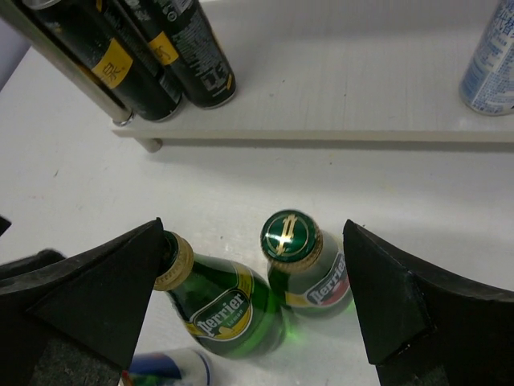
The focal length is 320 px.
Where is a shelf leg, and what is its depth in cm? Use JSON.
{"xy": [152, 145], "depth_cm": 40.6}
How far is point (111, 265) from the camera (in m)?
0.100
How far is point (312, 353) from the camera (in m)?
0.284
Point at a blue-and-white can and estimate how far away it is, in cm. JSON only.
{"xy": [487, 82], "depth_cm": 23.5}
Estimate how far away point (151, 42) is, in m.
0.260
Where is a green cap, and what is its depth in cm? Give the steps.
Position in the image: (290, 235)
Opposite edges: (260, 236), (320, 236)
Apparent span = 320 - 260 = 60 px
Physical span ≈ 2.6 cm
Distance from the camera = focal length × physical span / apparent span = 320 × 2.6 / 60 = 13.9 cm
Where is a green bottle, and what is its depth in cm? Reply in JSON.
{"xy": [226, 305], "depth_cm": 18.9}
